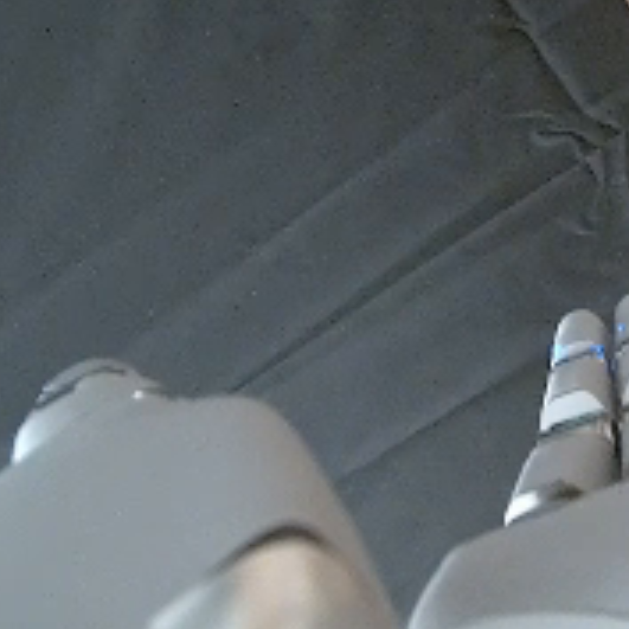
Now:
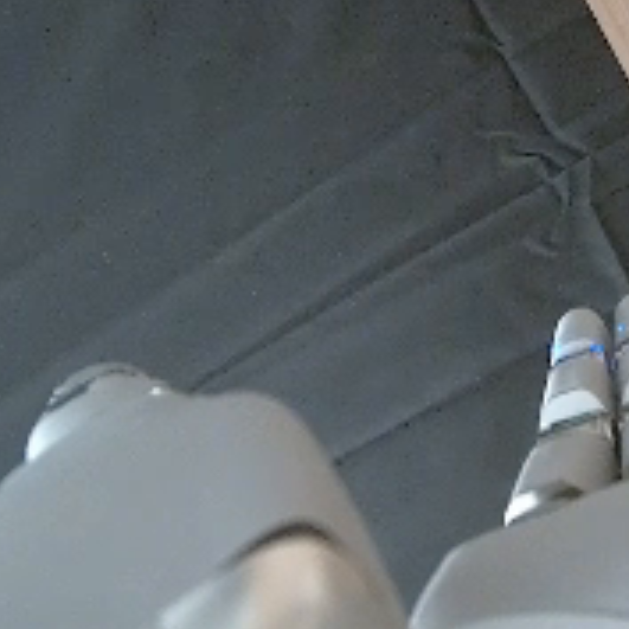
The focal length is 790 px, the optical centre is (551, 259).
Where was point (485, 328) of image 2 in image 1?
[525, 313]
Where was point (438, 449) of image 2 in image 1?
[486, 437]
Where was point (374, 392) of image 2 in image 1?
[418, 383]
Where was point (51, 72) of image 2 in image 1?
[73, 81]
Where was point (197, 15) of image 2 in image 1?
[216, 14]
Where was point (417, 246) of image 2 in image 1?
[453, 234]
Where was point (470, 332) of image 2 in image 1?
[512, 317]
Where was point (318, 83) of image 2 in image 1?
[342, 75]
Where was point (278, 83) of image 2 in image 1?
[303, 77]
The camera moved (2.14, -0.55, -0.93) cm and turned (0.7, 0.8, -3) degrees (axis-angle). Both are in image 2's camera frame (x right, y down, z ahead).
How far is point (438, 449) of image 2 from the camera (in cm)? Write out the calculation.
Match in image 1: (486, 437)
Lens distortion: small, but non-square pixels can throw off triangulation
Depth by eye ~ 59.1 cm
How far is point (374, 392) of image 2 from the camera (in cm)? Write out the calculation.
Match in image 1: (418, 383)
Lens distortion: small, but non-square pixels can throw off triangulation
Depth by eye ~ 60.6 cm
